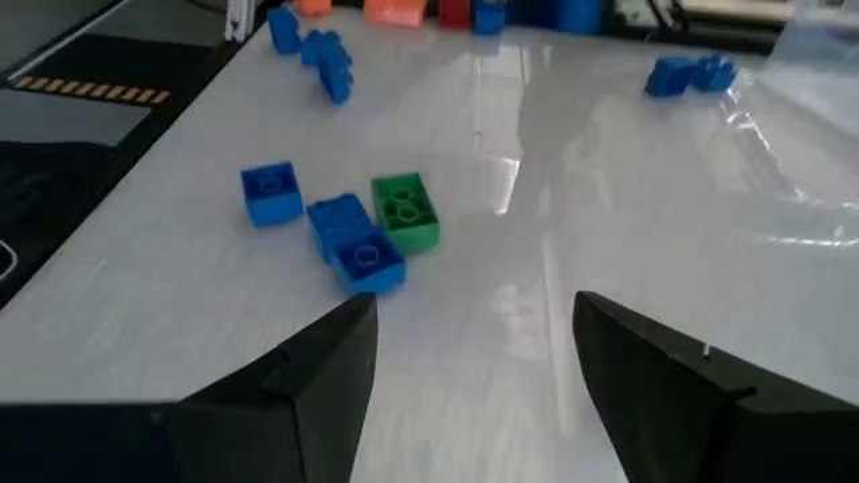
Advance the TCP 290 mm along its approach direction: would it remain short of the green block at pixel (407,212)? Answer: nope
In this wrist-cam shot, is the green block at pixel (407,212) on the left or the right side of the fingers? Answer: Going by the photo, left.
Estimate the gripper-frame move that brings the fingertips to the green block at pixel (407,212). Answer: You'd move 23 mm to the left, 21 mm down and 154 mm forward.
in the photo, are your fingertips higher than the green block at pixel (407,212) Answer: Nope.
